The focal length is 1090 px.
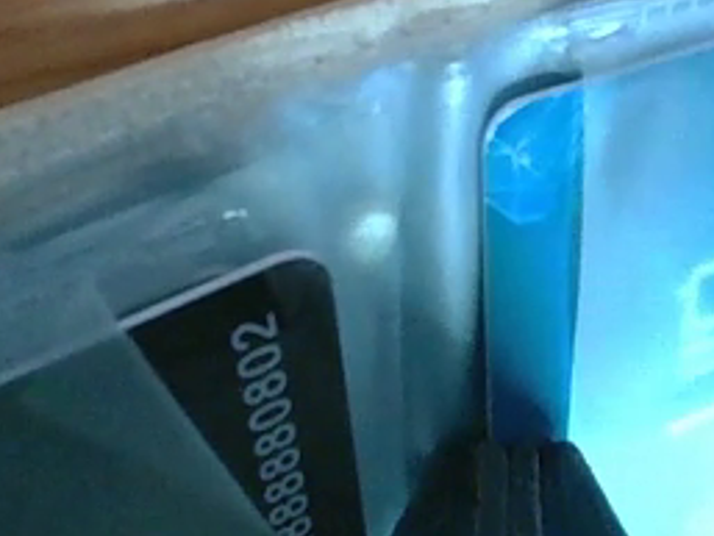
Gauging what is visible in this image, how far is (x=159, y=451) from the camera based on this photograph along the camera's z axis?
64mm

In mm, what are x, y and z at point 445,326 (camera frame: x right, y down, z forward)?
(7, 4, 81)

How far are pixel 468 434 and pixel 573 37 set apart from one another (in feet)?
0.114

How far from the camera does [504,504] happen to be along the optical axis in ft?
0.267

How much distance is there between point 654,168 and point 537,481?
2.6cm

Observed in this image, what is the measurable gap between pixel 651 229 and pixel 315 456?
1.25 inches

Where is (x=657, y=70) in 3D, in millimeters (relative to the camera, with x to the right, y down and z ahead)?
(21, -14, 74)

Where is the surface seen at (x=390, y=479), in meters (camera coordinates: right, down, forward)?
(0.003, 0.016, 0.086)

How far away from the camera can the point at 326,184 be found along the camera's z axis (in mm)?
68

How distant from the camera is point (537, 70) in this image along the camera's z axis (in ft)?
0.232

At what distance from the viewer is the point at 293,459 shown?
2.76 inches

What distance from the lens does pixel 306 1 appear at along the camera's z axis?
6.6cm

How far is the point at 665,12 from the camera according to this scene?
0.235ft

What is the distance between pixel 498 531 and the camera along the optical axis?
78 mm

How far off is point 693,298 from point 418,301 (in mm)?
27

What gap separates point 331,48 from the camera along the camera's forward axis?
6.5 cm

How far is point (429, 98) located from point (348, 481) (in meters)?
0.026

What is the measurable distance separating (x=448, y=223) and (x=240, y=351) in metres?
0.019
